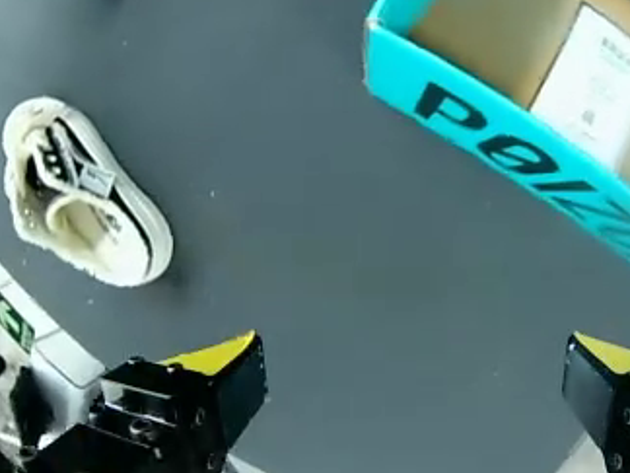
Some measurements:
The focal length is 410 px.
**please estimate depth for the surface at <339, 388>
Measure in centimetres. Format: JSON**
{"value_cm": 38.8}

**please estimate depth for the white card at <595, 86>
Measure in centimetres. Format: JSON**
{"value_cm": 32.2}

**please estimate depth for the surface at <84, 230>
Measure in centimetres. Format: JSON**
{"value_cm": 36.5}

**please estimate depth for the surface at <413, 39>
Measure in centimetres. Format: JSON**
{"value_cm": 33.9}

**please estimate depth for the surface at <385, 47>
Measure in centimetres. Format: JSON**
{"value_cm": 21.8}

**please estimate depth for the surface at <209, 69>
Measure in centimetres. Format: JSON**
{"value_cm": 37.2}

